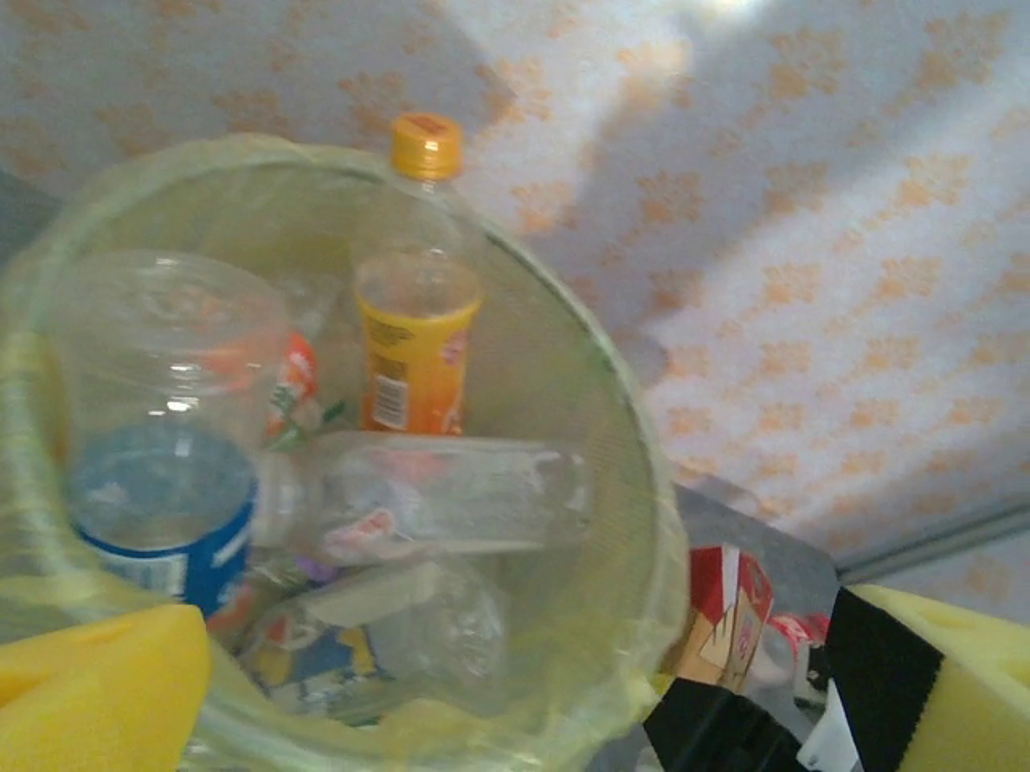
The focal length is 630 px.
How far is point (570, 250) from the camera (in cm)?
52.8
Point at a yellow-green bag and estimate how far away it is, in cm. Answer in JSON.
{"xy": [263, 205], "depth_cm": 28.2}
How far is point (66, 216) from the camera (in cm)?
20.6
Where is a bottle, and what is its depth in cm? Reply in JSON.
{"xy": [420, 242], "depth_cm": 28.6}
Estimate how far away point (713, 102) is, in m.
0.425
